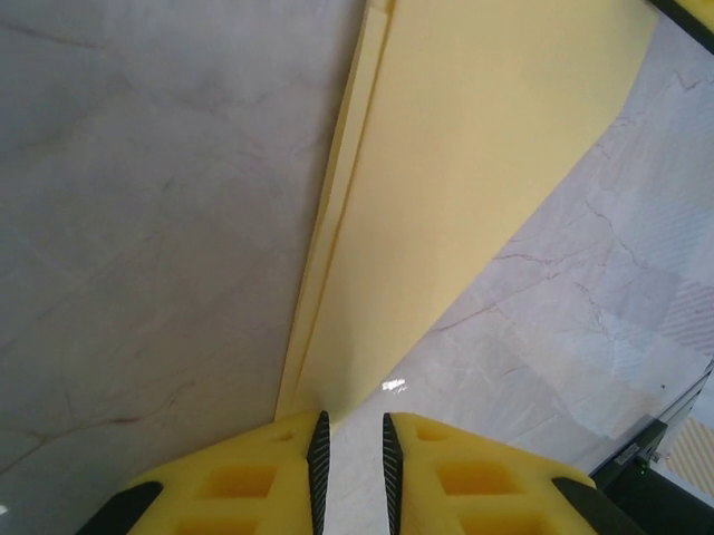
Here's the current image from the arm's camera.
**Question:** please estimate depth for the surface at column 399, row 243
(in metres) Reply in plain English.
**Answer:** About 0.088 meters.

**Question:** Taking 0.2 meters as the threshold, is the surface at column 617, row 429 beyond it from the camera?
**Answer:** Yes

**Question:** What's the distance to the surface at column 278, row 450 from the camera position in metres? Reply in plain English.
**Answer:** Roughly 0.072 meters.

